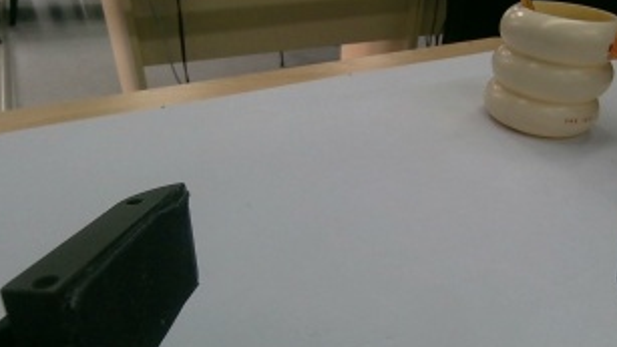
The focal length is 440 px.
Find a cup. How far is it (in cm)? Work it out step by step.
Pixel: (563, 39)
Endpoints: (493, 55), (610, 81)
Size in pixels = √((610 - 493)² + (81 - 55)²) = 120 px
True size ≈ 9.9 cm
Distance = focal length × true size / size in pixels = 440 × 9.9 / 120 = 36.3 cm
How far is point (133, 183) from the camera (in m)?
0.288
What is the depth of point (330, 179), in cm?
31.1
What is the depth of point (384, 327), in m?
0.207
